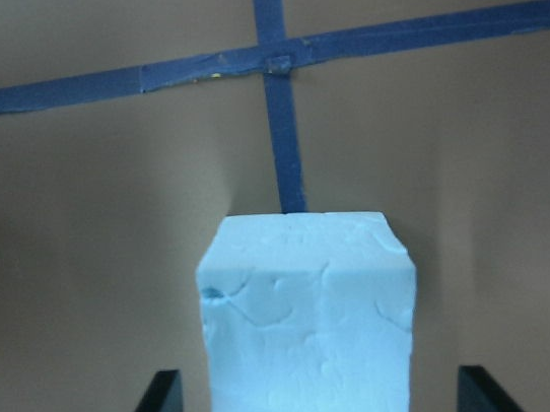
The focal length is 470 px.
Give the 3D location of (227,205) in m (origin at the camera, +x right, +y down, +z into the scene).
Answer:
(-0.018, 0.000, 0.183)

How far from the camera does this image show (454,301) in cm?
18.5

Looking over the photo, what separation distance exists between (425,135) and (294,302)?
8.4cm

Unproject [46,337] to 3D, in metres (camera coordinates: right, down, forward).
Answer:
(-0.098, 0.056, 0.203)

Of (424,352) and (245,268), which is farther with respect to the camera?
(424,352)

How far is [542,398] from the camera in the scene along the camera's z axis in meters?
0.192

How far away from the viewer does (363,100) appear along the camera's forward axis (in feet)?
0.557

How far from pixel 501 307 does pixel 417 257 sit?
0.040 meters

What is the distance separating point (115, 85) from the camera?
17.5 centimetres

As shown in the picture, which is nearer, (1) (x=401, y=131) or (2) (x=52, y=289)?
(1) (x=401, y=131)

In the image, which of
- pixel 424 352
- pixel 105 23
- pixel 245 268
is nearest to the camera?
pixel 245 268

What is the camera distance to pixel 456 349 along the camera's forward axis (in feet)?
0.623

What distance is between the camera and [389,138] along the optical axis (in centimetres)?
17.2

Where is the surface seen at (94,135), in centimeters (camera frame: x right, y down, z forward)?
(-6.8, -2.7, 18.0)

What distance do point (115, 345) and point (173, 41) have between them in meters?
0.127

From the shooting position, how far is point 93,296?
0.197m

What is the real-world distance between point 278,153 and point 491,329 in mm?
110

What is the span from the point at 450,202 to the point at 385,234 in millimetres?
42

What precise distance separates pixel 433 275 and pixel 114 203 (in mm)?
128

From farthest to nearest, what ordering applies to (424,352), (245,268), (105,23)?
(424,352) → (105,23) → (245,268)

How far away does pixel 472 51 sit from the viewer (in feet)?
0.535

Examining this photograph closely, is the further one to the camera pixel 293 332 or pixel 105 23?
pixel 105 23

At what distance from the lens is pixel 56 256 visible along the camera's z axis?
194mm
